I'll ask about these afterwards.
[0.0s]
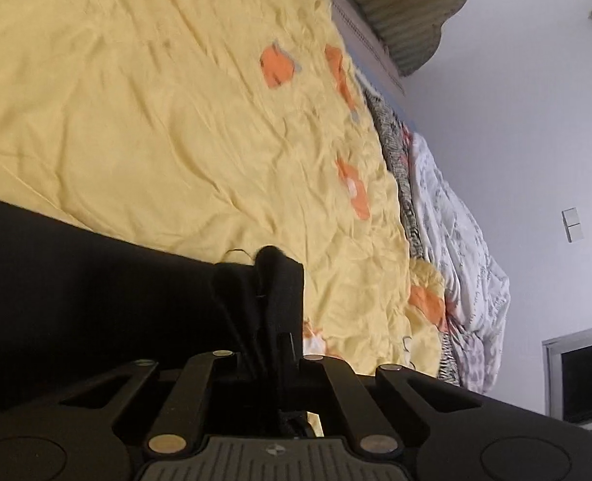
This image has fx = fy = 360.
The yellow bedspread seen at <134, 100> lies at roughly 17.9 centimetres from the camera.
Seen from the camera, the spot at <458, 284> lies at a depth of 83.0 centimetres.
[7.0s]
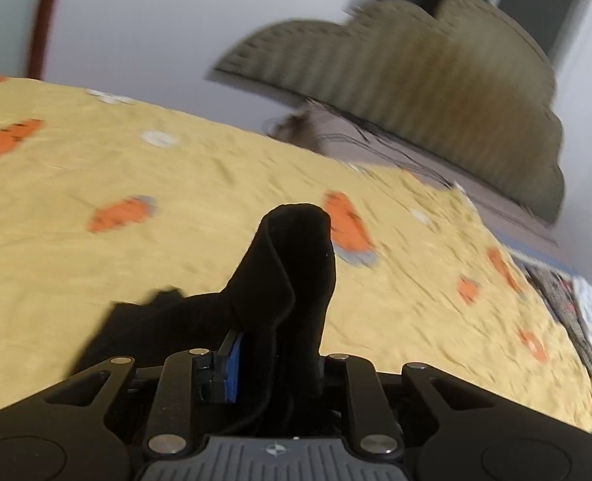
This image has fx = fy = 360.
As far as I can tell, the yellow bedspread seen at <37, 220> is 32.2 centimetres from the camera.
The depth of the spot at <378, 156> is 109.2 centimetres.
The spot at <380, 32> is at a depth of 118.3 centimetres.
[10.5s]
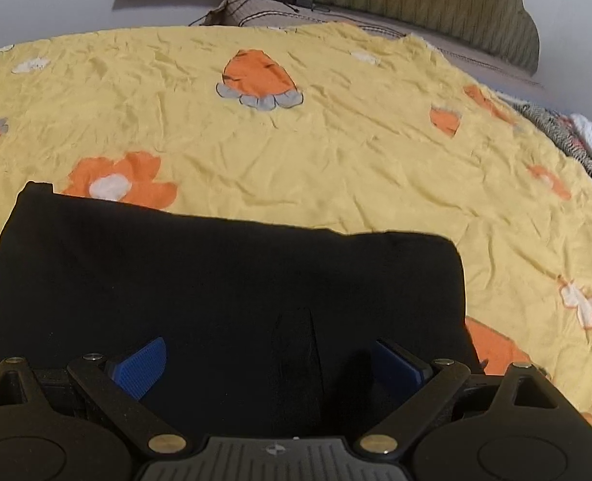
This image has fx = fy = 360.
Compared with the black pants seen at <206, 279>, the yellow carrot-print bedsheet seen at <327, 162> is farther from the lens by 13.9 centimetres.
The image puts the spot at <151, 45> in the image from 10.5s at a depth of 46.6 centimetres.
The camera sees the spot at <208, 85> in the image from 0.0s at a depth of 24.2 centimetres.
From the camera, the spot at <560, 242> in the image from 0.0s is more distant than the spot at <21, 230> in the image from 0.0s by 139.6 centimetres.
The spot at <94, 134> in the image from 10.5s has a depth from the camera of 27.6 centimetres.
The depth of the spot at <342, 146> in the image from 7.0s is 105.7 centimetres.
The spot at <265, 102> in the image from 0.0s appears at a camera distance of 30.8 centimetres.
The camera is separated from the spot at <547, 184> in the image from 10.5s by 42.1 centimetres.
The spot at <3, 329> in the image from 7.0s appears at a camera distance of 21.9 centimetres.
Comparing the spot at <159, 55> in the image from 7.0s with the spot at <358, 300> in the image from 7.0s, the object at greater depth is the spot at <159, 55> in the image from 7.0s.
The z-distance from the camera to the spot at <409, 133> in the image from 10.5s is 39.1 centimetres.
